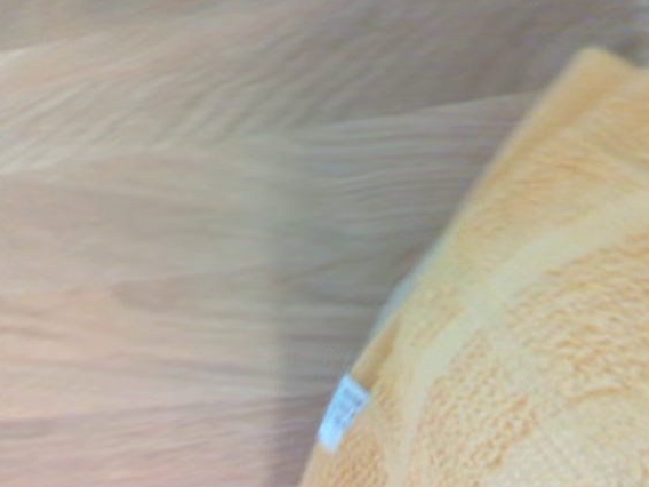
> For this image, determine the depth of the spot at pixel [551, 74]. In cm, please.
24.9 centimeters
> distance camera the spot at pixel [237, 154]
In cm, please.
26.7 centimeters
> Please tell me the depth of the spot at pixel [43, 196] as seen from the camera. In cm, please.
28.0 centimeters
> the depth at the spot at pixel [238, 42] (cm)?
27.0 centimeters
> From this vantage point, how far off is the spot at pixel [90, 405] (cm)?
27.0 centimeters
> Need depth of the spot at pixel [94, 318] from the camera. In cm, please.
27.3 centimeters
> Need depth of the spot at pixel [346, 21] from the camera. In cm, please.
26.3 centimeters
